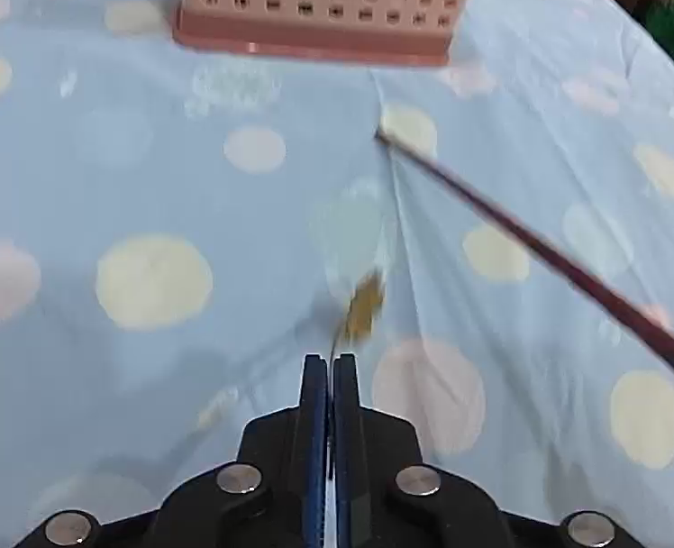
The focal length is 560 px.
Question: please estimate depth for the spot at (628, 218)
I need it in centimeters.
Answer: 29.7 centimeters

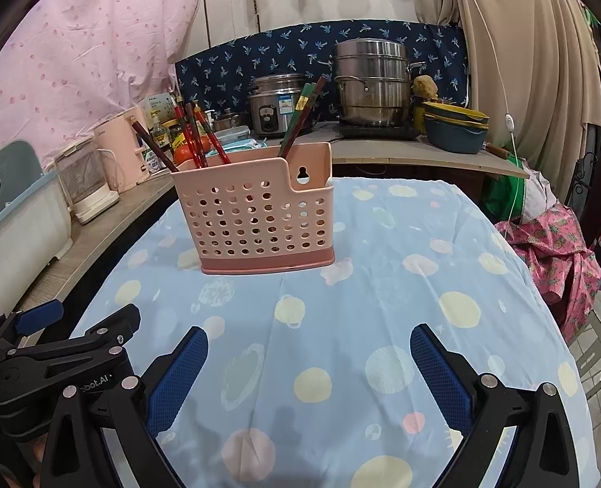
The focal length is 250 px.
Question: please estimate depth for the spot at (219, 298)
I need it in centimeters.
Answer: 29.3 centimeters

